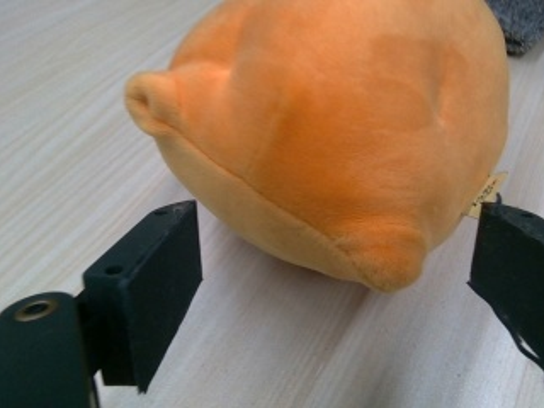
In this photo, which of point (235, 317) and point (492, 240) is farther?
point (235, 317)

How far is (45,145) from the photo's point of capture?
240 millimetres

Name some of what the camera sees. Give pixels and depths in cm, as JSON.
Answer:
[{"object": "plush", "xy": [344, 128], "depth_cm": 10.2}]

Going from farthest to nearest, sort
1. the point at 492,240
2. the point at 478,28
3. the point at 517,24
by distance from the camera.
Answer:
1. the point at 517,24
2. the point at 478,28
3. the point at 492,240

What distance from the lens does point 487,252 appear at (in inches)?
3.42

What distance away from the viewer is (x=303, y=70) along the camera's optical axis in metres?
0.103

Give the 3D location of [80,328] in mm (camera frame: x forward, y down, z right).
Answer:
(61, 20, -30)

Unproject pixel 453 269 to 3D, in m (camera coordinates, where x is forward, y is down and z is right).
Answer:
(0.161, 0.030, 0.083)

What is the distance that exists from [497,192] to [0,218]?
26.2 centimetres

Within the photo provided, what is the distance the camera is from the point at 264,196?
113 millimetres

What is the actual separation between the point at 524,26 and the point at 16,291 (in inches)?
13.28

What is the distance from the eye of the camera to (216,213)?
0.126 metres

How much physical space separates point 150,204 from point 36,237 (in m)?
0.058

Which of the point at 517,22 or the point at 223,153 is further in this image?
the point at 517,22

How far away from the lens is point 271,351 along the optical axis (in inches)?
5.95

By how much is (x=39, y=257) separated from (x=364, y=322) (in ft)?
0.523

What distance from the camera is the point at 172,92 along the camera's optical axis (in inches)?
4.82

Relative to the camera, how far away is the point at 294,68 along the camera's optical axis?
103 millimetres
